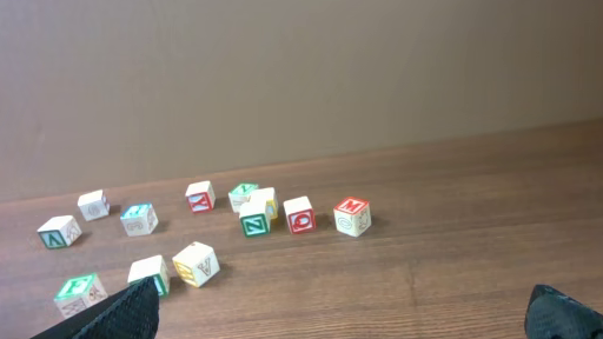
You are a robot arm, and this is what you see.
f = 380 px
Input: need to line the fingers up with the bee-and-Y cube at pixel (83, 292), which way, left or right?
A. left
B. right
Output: A.
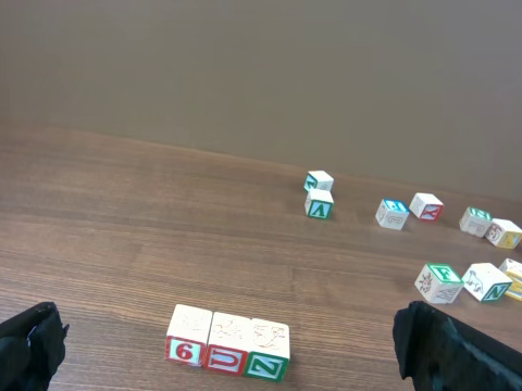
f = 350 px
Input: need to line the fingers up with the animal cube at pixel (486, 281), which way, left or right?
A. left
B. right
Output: B.
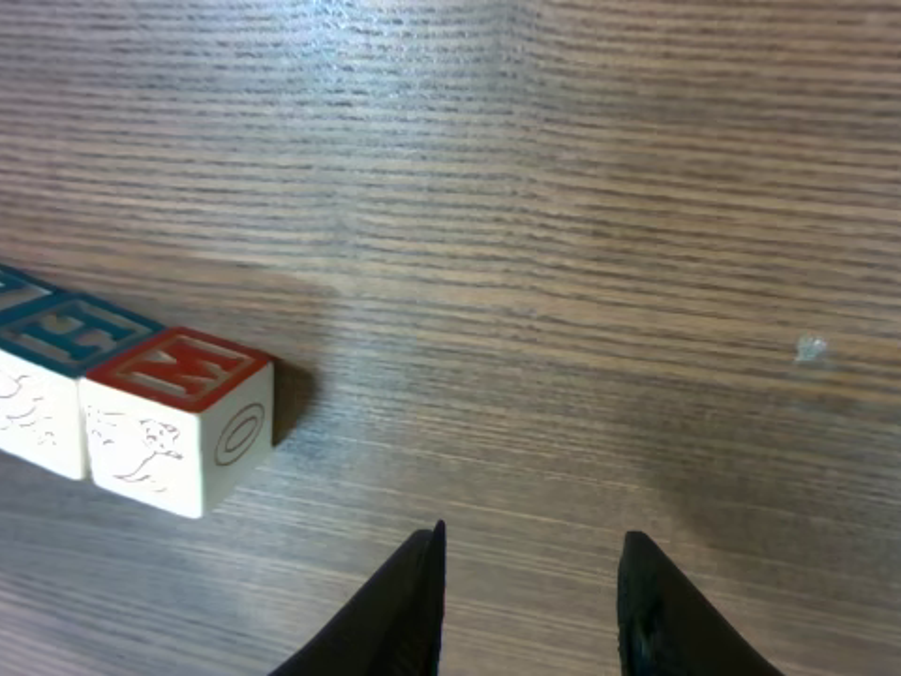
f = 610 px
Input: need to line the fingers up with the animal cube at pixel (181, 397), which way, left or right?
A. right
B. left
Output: B.
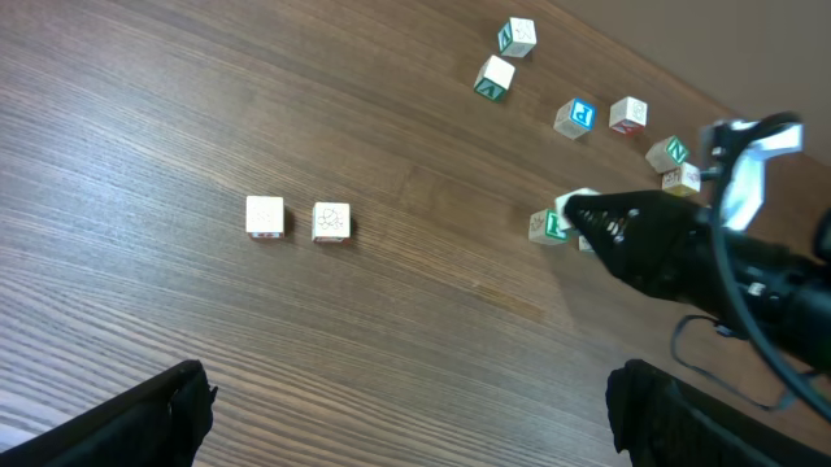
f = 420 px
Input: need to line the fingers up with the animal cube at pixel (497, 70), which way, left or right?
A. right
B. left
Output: A.
